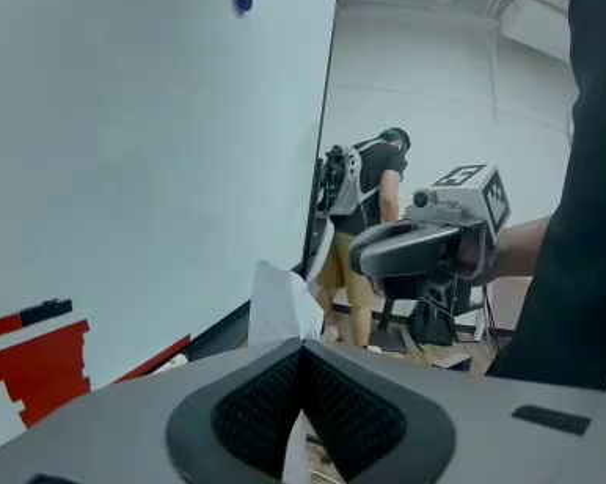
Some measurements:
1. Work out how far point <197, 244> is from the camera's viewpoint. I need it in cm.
26.5 cm
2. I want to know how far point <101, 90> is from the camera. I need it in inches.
4.6 in
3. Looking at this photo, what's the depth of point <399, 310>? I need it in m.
2.138 m
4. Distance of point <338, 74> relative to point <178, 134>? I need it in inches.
92.7 in
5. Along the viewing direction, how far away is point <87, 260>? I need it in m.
0.142 m
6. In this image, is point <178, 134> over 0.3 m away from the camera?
No
